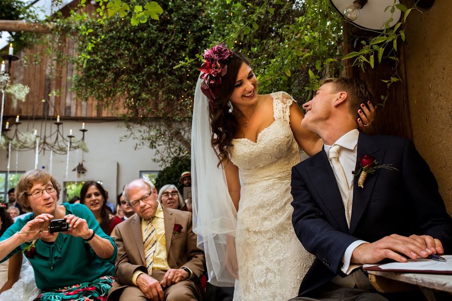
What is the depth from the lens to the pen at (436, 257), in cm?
133.8
